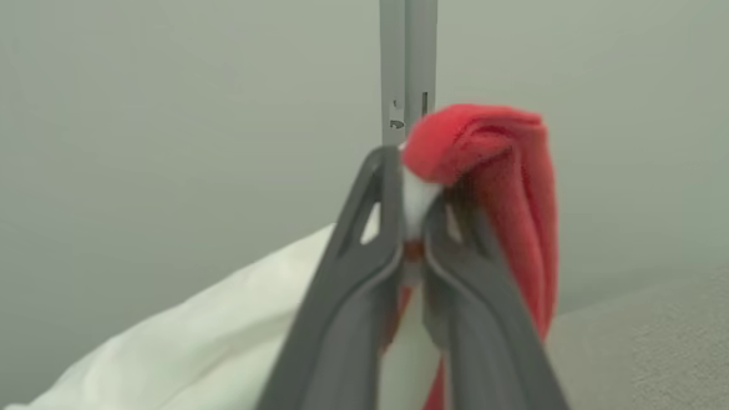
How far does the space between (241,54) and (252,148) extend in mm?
109

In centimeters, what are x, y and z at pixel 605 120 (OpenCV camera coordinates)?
(34.7, -12.2, 85.3)

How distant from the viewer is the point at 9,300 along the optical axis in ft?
2.202

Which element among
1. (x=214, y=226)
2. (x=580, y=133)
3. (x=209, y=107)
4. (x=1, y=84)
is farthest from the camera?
(x=580, y=133)

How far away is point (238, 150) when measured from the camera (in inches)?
26.84

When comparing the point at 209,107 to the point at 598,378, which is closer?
the point at 598,378

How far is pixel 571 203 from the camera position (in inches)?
35.07

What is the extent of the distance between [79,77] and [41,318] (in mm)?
277

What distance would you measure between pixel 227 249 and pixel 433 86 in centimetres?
31.5

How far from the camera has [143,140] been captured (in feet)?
2.102

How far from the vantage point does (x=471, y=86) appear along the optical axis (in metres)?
0.743

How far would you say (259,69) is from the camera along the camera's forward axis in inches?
25.52

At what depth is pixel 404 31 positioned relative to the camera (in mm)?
690

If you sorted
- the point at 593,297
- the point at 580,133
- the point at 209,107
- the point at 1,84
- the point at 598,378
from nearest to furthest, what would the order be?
the point at 598,378 → the point at 1,84 → the point at 209,107 → the point at 580,133 → the point at 593,297

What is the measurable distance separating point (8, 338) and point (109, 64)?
328 millimetres

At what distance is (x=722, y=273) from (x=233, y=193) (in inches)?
21.61

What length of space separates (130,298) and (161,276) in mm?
42

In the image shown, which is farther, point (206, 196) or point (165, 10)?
point (206, 196)

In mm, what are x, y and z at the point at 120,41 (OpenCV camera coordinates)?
(-239, -160, 589)

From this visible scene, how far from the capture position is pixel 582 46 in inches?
30.82

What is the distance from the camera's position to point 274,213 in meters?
0.734

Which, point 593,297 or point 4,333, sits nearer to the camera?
point 4,333

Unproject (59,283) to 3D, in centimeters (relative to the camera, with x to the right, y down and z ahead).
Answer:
(-33.0, 8.4, 68.1)
